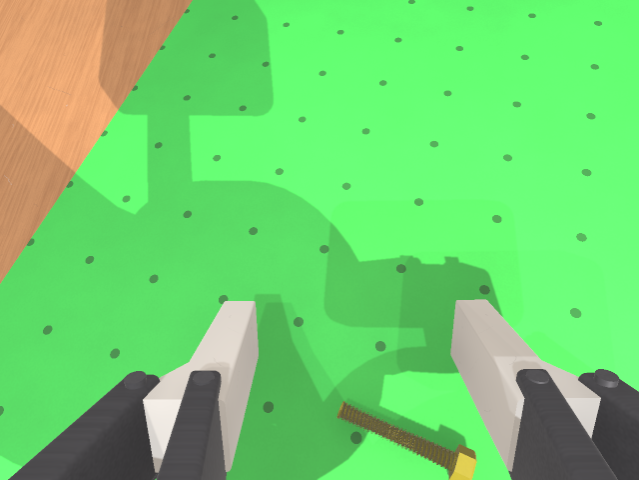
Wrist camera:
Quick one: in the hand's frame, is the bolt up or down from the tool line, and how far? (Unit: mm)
Shift 31 millimetres down to line up.
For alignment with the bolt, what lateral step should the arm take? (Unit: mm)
Roughly 25 millimetres right.
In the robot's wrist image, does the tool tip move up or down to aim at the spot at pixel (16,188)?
Direction: up.
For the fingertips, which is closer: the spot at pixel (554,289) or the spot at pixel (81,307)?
That's the spot at pixel (554,289).
